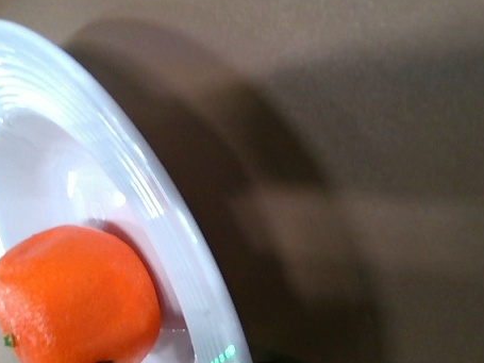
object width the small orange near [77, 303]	5.8 cm.
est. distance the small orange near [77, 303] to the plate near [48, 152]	7.6 cm.
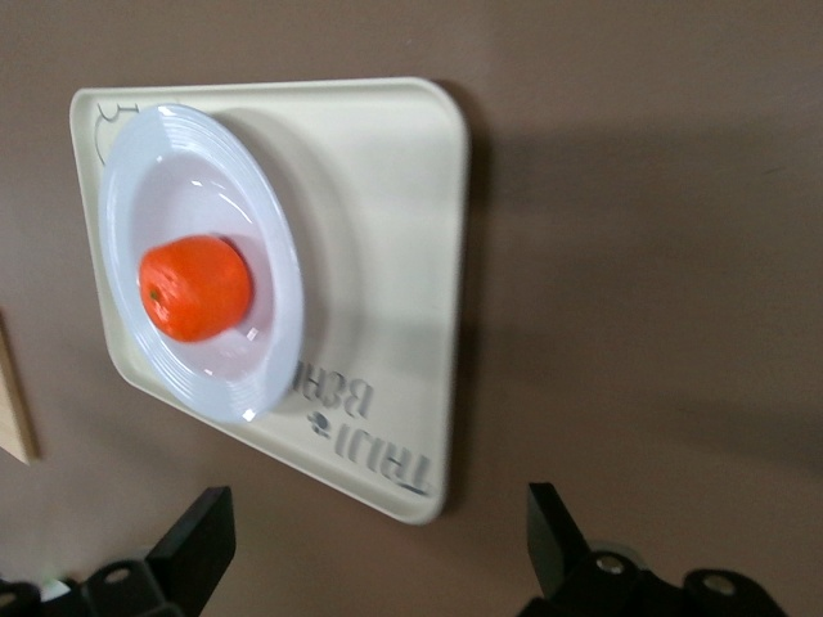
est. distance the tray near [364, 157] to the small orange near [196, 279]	13.3 cm.
